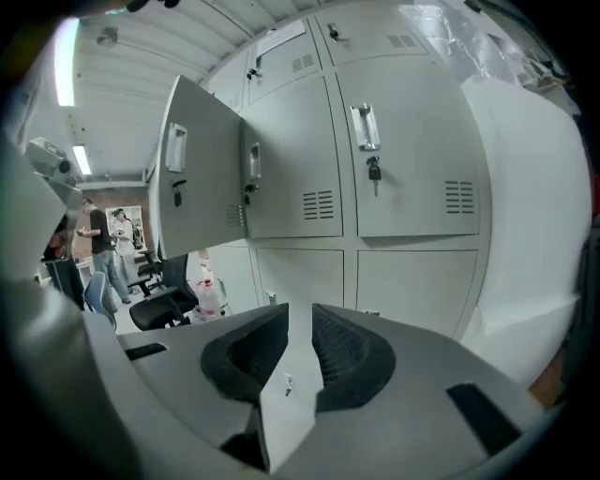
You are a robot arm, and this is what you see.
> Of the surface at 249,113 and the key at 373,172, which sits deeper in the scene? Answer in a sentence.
I think the surface at 249,113.
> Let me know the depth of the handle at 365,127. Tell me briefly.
Estimated at 23 cm.
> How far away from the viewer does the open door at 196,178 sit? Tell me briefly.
Roughly 26 cm.
